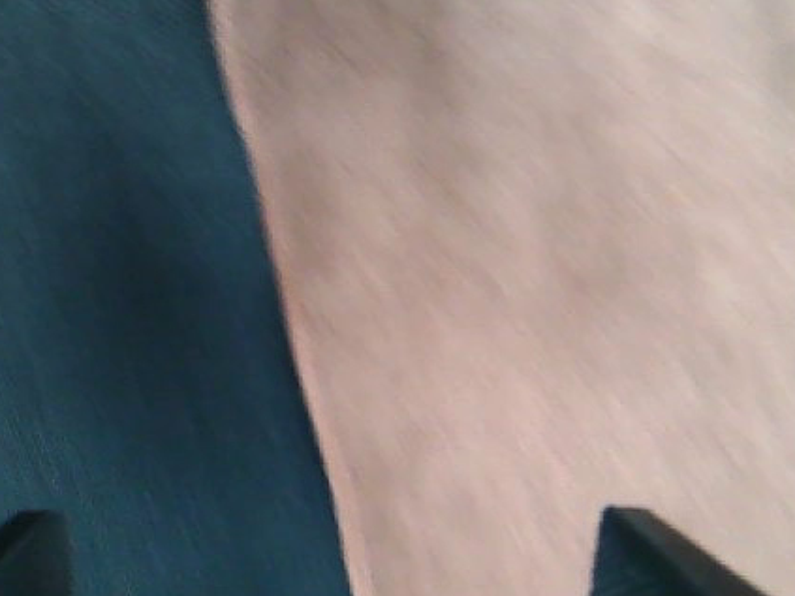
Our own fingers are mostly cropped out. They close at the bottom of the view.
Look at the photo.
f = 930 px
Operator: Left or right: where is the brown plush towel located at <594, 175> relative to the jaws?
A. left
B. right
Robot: B. right
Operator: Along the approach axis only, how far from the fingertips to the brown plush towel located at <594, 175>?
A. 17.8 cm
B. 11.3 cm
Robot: B. 11.3 cm
